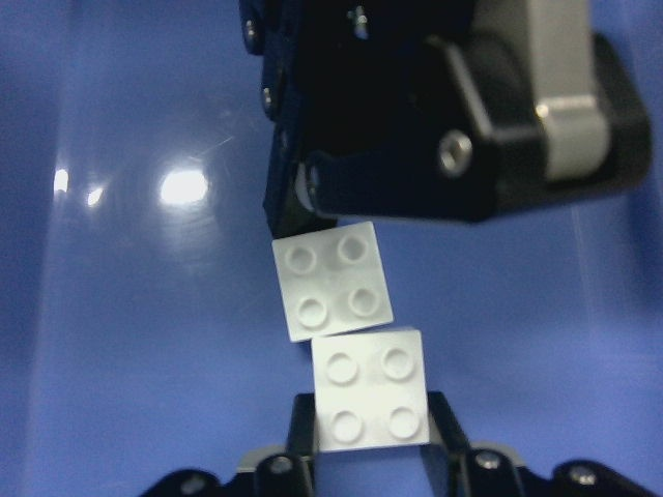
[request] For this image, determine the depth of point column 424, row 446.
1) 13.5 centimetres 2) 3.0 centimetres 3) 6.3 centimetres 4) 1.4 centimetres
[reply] 1)
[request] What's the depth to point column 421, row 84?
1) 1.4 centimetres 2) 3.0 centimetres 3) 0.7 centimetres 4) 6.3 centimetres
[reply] 4)
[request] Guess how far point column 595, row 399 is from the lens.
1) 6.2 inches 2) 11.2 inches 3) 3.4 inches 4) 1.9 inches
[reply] 1)
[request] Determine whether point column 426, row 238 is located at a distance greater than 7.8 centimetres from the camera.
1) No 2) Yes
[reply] 2)
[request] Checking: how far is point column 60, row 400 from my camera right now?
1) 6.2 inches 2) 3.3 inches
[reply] 1)
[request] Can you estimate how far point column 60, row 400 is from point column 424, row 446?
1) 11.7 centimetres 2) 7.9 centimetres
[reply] 1)
